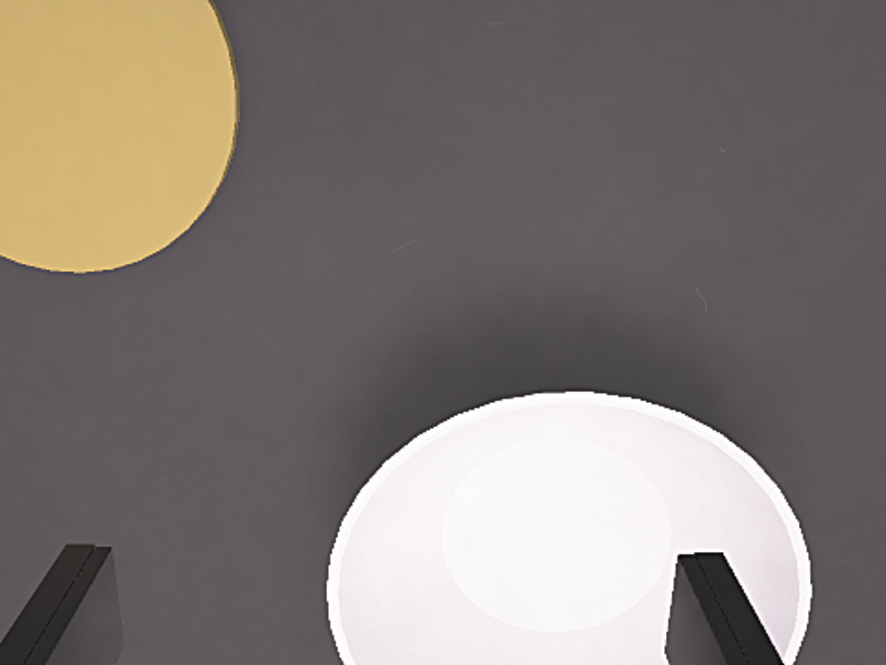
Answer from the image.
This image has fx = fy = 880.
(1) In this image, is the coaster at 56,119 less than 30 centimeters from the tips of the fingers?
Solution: Yes
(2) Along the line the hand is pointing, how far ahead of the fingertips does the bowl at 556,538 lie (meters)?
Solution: 0.139 meters
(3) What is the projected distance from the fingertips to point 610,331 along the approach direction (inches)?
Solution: 5.6 inches
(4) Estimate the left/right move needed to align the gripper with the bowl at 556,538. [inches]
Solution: Right: 1.8 inches
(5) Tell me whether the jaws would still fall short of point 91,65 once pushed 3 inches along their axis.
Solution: Yes
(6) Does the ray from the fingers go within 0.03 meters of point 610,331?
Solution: No
